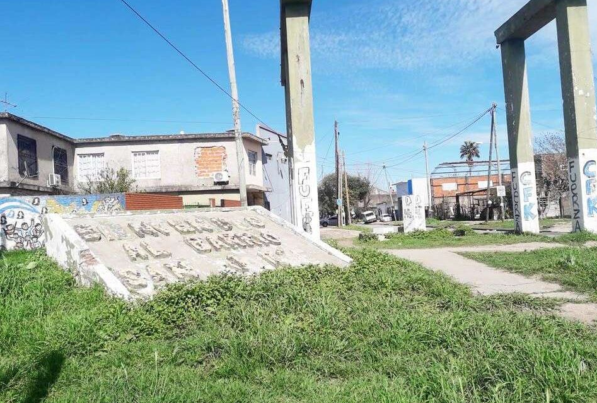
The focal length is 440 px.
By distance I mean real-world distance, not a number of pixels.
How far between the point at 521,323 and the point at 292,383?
100 inches

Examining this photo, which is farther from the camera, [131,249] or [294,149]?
[294,149]

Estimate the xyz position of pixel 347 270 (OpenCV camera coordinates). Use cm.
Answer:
(81, 115, 732)

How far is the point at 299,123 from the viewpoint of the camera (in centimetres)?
1359

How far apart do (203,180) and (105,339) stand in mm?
20888

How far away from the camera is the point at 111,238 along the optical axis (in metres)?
7.36

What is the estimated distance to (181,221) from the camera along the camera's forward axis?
29.0ft

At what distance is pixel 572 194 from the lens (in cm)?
1532

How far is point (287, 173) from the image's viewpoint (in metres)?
36.5

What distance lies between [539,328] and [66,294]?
5680mm

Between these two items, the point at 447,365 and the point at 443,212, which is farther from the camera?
the point at 443,212

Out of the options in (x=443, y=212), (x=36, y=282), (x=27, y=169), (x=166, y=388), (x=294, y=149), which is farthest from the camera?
(x=443, y=212)

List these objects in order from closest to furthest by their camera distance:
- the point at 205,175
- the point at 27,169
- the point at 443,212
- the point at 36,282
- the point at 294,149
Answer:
the point at 36,282
the point at 294,149
the point at 27,169
the point at 205,175
the point at 443,212

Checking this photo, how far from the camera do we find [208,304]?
528cm

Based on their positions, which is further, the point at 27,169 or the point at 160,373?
the point at 27,169

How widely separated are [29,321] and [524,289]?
682 centimetres

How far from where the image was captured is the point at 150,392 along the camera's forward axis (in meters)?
3.46

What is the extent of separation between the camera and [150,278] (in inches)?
244

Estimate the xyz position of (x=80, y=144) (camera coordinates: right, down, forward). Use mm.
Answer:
(-12121, -3154, 24466)

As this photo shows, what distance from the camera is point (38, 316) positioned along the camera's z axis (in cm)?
517

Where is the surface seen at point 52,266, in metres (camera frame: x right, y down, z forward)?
(-4.00, 1.06, 7.17)

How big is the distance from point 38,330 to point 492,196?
1329 inches

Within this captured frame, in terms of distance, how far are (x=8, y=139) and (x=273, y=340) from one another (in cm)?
1949
